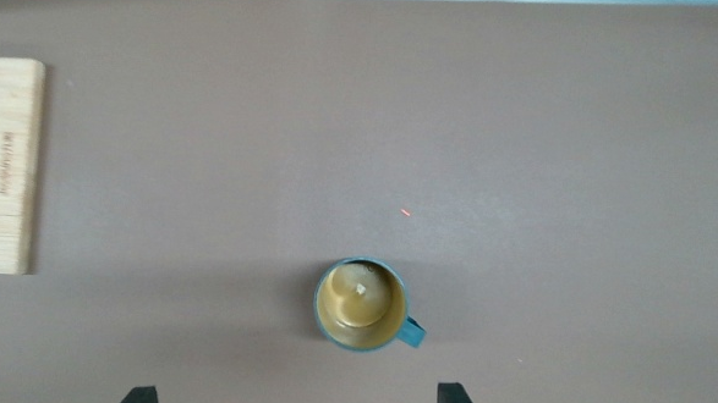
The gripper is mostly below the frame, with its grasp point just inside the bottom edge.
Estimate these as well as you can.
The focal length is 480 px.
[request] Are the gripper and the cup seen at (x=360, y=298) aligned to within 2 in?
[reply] nope
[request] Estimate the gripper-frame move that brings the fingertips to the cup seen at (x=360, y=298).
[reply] right by 1.8 in / down by 2.4 in / forward by 13.1 in
